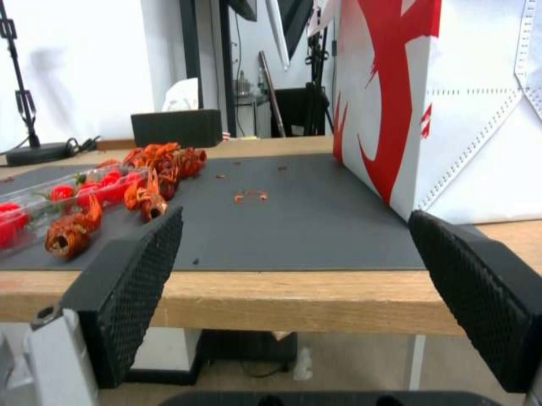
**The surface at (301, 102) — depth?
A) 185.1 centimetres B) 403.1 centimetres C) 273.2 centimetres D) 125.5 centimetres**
C

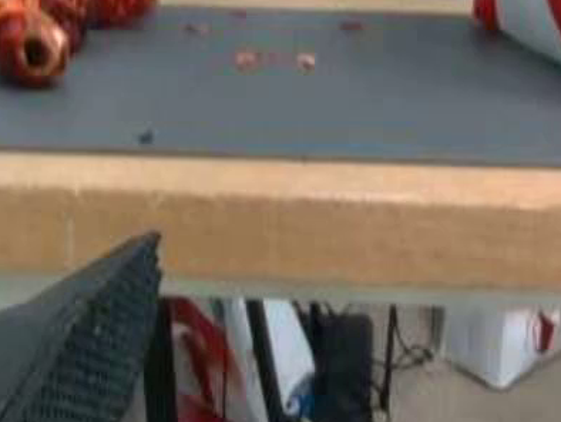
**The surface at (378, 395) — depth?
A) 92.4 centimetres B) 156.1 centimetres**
B

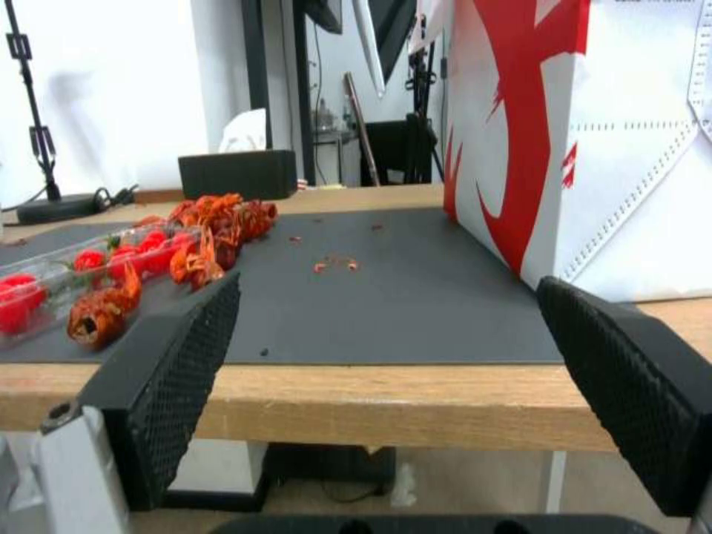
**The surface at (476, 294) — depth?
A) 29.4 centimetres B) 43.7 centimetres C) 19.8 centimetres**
A

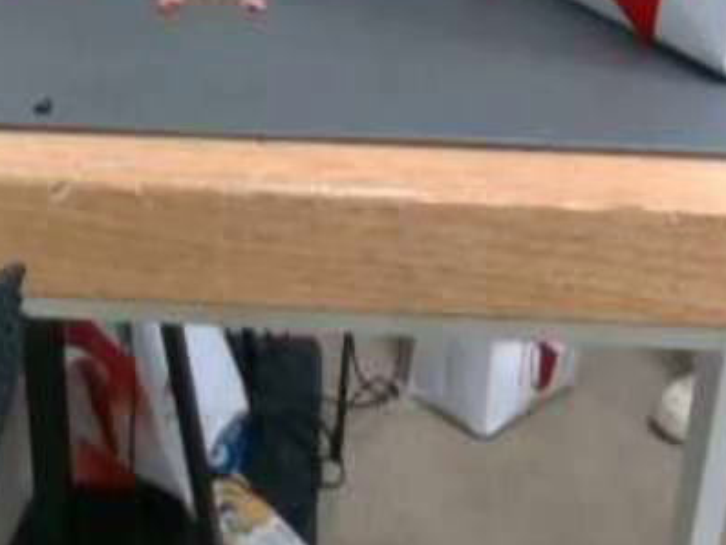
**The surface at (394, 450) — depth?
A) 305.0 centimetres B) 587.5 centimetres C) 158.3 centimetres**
C

